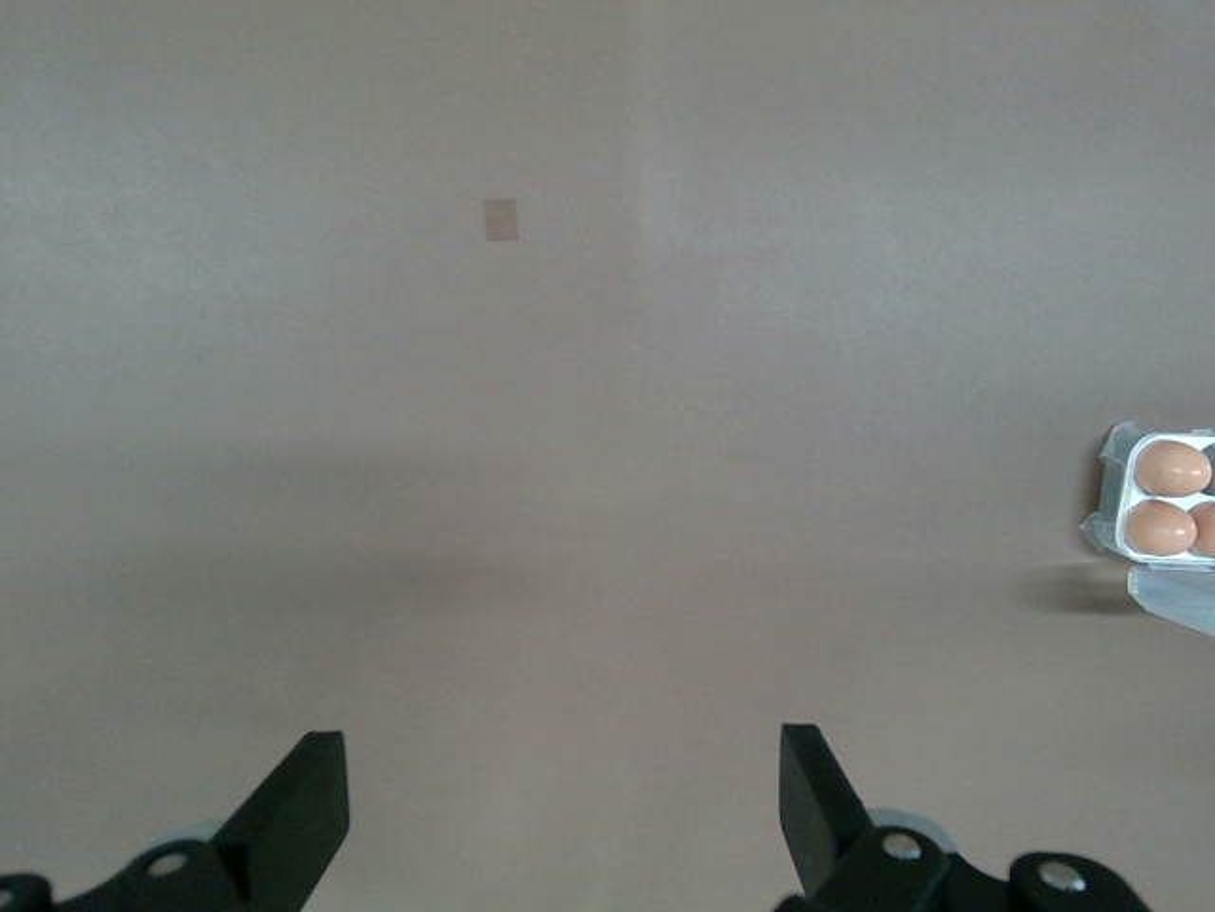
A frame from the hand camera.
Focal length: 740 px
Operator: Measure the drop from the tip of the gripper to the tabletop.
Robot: 41.4 centimeters
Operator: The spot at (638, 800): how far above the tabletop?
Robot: 0.0 centimeters
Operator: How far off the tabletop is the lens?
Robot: 56.6 centimeters
